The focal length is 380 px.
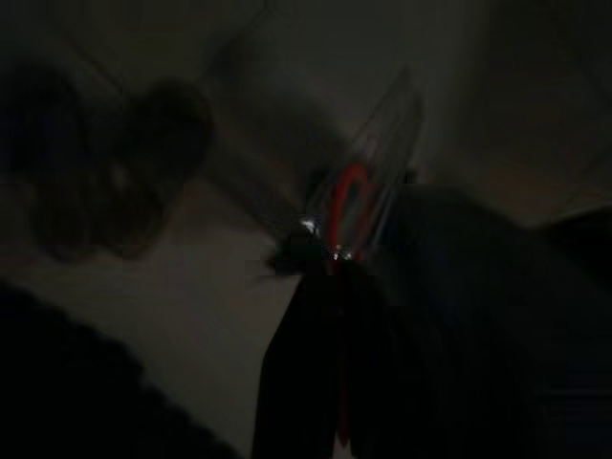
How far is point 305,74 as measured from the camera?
54.3 cm

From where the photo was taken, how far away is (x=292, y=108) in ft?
1.822

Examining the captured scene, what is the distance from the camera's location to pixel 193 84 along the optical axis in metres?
0.528

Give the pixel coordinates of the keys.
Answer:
(348, 205)

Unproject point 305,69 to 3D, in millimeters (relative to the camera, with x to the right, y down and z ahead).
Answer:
(-2, -228, 541)

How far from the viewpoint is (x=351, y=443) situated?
7.2 centimetres

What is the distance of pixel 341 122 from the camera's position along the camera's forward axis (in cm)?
55.9

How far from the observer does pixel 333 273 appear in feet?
0.332

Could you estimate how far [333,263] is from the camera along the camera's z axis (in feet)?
0.350

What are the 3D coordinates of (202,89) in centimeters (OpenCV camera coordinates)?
(-14.6, -19.7, 53.2)

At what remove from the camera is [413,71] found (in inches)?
21.06
